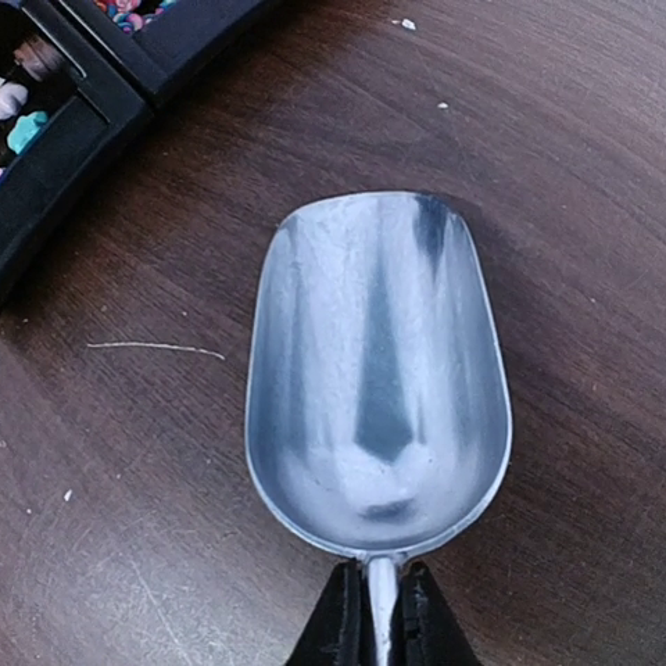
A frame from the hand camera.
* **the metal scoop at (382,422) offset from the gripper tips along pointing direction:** 0.03 metres
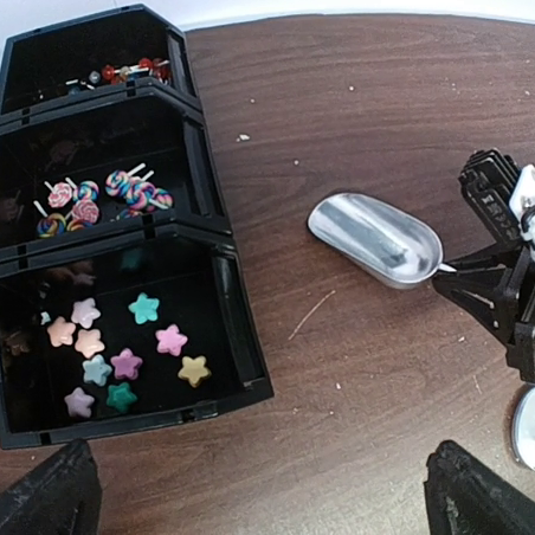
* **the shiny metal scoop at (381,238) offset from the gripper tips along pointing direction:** 0.22 metres
